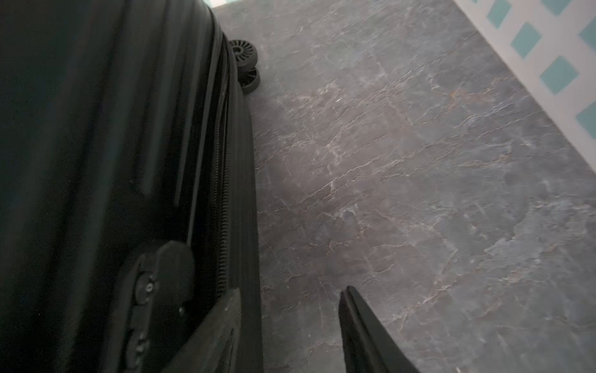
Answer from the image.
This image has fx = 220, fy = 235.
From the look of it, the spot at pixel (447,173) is 22.5 cm from the camera.
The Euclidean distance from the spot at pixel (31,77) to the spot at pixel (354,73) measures 30.0 cm.
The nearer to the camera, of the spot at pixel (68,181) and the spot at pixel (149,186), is the spot at pixel (68,181).
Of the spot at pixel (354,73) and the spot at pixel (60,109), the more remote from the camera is the spot at pixel (354,73).
